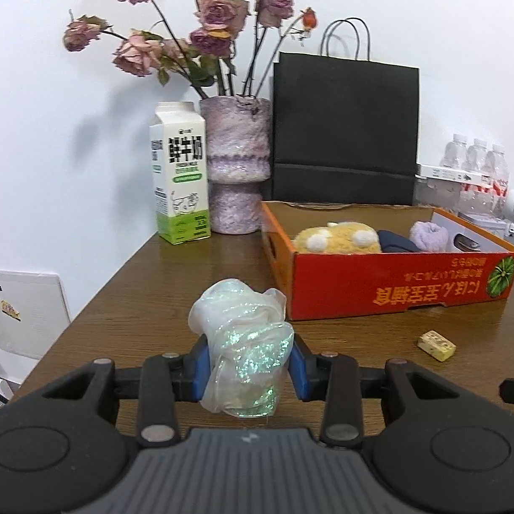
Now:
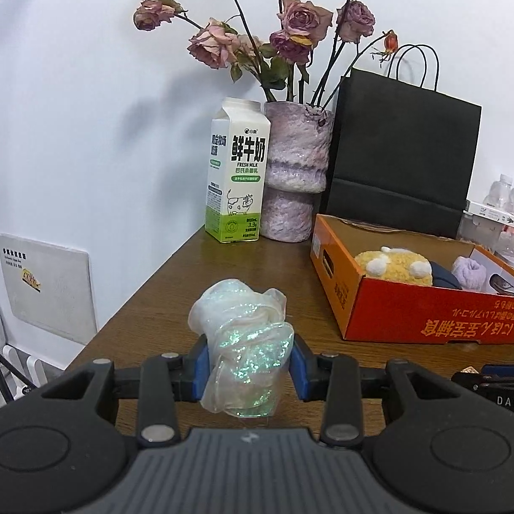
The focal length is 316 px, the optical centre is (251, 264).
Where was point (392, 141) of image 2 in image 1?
[330, 117]
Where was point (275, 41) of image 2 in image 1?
[195, 39]
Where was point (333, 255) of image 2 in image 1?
[274, 238]
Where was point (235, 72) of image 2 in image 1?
[162, 77]
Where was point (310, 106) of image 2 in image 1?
[241, 96]
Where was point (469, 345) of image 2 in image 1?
[433, 310]
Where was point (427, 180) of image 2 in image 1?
[373, 150]
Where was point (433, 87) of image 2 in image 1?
[366, 58]
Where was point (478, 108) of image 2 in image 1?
[416, 70]
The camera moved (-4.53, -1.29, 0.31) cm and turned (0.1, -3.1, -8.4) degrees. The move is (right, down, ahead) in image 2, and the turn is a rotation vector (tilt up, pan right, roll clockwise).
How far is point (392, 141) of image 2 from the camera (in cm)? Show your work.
Match in image 1: (330, 117)
Lens distortion: too large to triangulate
Depth ≈ 46.0 cm
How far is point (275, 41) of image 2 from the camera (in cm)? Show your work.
Match in image 1: (195, 39)
Lens distortion: too large to triangulate
Depth ≈ 35.3 cm
